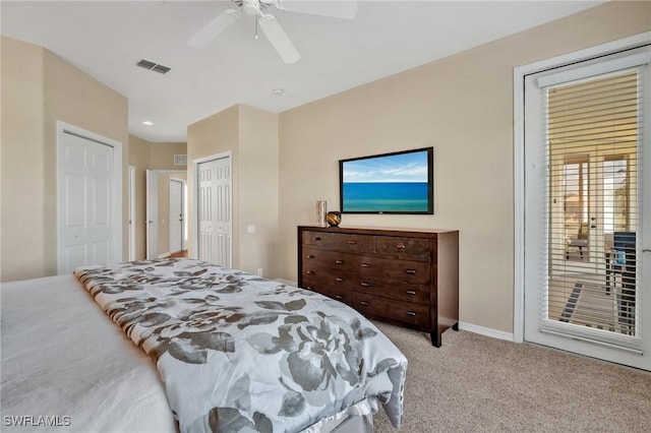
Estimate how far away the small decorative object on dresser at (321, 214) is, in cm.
369.7
